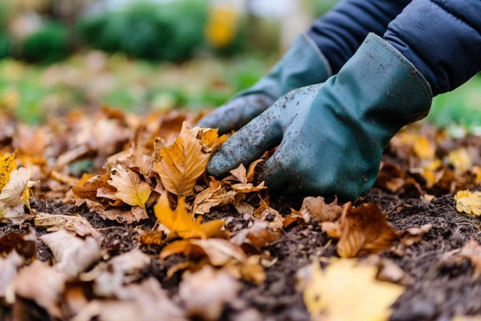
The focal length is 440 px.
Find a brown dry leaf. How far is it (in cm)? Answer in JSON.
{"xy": [206, 248], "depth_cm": 36.1}
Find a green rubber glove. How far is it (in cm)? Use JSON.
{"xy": [332, 127], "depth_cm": 46.8}
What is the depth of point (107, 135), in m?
0.677
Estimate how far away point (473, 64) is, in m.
0.467
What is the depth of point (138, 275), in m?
0.362
